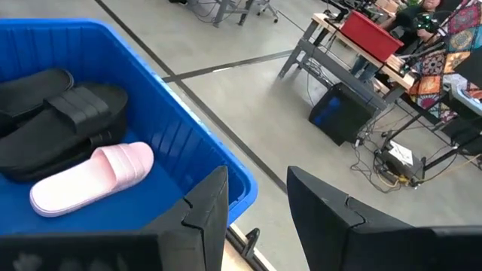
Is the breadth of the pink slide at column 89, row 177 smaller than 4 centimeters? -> No
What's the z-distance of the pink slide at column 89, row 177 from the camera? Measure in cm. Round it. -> 48 centimeters
